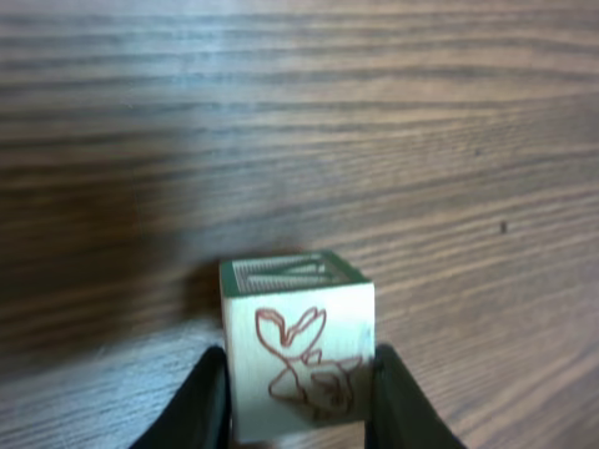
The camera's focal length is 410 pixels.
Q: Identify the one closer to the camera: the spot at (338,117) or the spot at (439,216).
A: The spot at (338,117).
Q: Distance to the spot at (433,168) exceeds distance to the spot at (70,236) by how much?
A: 38 mm.
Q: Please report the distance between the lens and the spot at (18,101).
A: 85 mm.
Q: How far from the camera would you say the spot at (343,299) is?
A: 86 mm.
